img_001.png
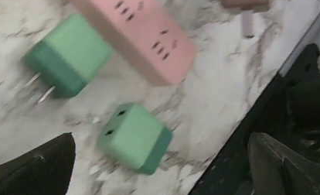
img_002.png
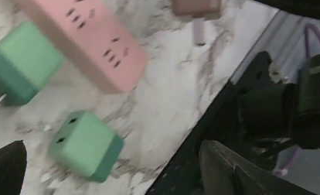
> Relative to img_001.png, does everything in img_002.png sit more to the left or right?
left
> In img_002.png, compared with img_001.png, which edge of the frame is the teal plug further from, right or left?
right
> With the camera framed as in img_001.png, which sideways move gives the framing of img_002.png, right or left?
right
